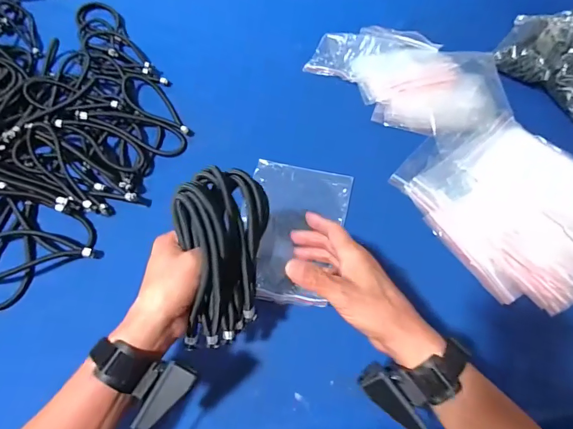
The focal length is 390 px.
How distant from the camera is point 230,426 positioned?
0.466 metres

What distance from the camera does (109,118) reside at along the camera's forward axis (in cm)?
68.0

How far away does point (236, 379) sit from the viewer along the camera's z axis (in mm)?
482

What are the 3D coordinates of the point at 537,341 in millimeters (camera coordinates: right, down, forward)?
(325, 165, 508)

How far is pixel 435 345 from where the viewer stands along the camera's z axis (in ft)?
1.120

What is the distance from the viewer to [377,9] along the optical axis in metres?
1.333

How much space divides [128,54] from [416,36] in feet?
1.923

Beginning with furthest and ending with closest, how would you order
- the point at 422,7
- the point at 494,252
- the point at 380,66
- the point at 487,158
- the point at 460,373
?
the point at 422,7 → the point at 380,66 → the point at 487,158 → the point at 494,252 → the point at 460,373

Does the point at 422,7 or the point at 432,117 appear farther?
the point at 422,7

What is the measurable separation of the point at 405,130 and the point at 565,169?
0.840 ft

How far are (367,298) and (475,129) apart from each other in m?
0.480

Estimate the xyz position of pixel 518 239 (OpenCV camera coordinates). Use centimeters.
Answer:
(31.9, 3.5, 53.9)

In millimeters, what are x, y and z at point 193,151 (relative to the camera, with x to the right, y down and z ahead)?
(-159, -108, 670)

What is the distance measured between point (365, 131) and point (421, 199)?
170mm

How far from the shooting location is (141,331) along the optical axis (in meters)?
0.357

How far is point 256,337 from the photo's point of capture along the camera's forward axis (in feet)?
1.664

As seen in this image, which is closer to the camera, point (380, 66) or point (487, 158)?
point (487, 158)

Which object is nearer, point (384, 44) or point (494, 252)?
point (494, 252)

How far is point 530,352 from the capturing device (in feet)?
1.651

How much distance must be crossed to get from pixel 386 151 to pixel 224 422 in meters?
0.477

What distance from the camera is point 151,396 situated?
36.0 cm

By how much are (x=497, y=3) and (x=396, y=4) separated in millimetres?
307

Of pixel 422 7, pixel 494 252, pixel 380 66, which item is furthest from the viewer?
pixel 422 7
